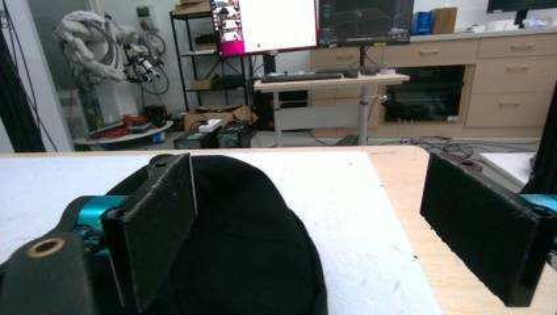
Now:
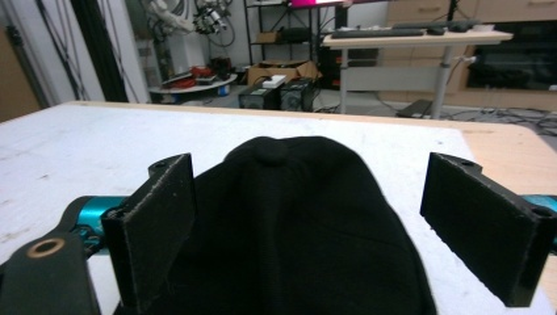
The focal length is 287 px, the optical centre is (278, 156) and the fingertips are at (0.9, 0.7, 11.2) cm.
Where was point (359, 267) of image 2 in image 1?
[258, 264]
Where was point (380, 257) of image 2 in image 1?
[277, 253]
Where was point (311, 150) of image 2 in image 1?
[209, 165]
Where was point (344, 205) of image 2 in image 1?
[246, 213]
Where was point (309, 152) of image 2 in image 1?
[206, 167]
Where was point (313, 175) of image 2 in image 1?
[214, 188]
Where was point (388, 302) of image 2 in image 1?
[283, 291]
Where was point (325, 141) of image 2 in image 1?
[224, 158]
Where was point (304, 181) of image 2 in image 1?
[203, 193]
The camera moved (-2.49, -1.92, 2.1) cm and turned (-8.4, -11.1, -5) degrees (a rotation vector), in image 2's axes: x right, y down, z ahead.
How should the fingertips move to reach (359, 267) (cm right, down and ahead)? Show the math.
In image 1: (258, 264)
Lens distortion: small
Without the rotation = (258, 264) rotated by (8.4, 11.1, 5) degrees = (306, 219)
Shift in x = 306 − 359 = -53 px
Pixels from centre = 306 − 278 = 28 px
Depth = (focal length × move right − pixels from centre × move ahead) / shift = (287 × (-2.49) − 28 × 2.1) / (-53) = (-714.63 − 58.8) / (-53) = -773.43 / (-53) = 14.6 cm
Right of the camera = (x − centre x) × depth / focal length = (359 − 278) × 14.6 / 287 = 4.1 cm
Down from the camera = (y − centre y) × depth / focal length = (267 − 156) × 14.6 / 287 = 5.6 cm
Offset = (right, down, depth) − fingertips = (4.1, 5.6, 14.6) − (0.9, 0.7, 11.2) = (3.2, 4.9, 3.4) cm
Would closing now pinch that exact spot? no
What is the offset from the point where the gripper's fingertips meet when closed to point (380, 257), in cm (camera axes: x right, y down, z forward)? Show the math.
In image 1: (277, 253)
Lens distortion: small
Without the rotation = (277, 253) rotated by (8.4, 11.1, 5) degrees = (326, 211)
Shift in x = 326 − 380 = -54 px
Pixels from centre = 326 − 278 = 48 px
Depth = (focal length × move right − pixels from centre × move ahead) / shift = (287 × (-2.49) − 48 × 2.1) / (-54) = (-714.63 − 100.8) / (-54) = -815.43 / (-54) = 15.1 cm
Right of the camera = (x − centre x) × depth / focal length = (380 − 278) × 15.1 / 287 = 5.4 cm
Down from the camera = (y − centre y) × depth / focal length = (257 − 156) × 15.1 / 287 = 5.3 cm
Offset = (right, down, depth) − fingertips = (5.4, 5.3, 15.1) − (0.9, 0.7, 11.2) = (4.5, 4.6, 3.9) cm
Would closing now pinch that exact spot? no
